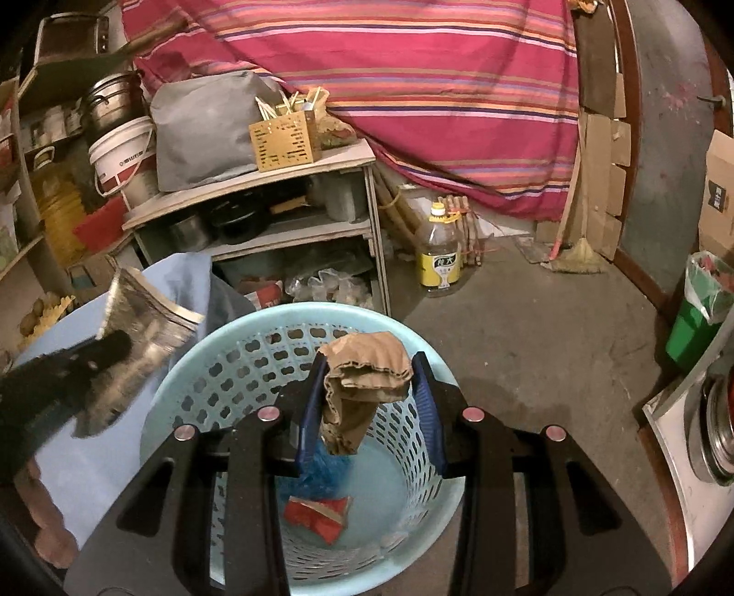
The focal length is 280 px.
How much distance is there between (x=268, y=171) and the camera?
63.3 cm

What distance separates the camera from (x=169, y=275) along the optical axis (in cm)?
40.1

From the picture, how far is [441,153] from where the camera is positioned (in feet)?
3.019

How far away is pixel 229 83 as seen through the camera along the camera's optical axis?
1.709ft

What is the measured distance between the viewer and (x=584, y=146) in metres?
0.882

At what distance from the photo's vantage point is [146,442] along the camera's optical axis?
149mm

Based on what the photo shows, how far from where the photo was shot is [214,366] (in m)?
0.241

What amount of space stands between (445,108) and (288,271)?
80.9cm

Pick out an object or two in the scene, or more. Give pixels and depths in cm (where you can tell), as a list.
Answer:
- red wrapper (317,509): 25.0 cm
- green bin (692,329)
- oil bottle (438,252): 93.3 cm
- light blue perforated basket (220,394): 24.8 cm

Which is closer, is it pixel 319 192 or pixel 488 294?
pixel 319 192

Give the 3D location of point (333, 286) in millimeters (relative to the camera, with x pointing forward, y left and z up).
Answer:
(915, 106, 17)

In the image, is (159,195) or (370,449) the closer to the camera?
(370,449)

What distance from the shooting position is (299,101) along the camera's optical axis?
0.578 meters

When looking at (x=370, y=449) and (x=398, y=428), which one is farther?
(x=370, y=449)

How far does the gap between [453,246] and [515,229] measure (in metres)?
0.570

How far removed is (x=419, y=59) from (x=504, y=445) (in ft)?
3.437

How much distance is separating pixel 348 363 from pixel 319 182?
752mm

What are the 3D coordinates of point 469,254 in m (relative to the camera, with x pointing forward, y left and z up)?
(1.132, -0.435, 0.157)
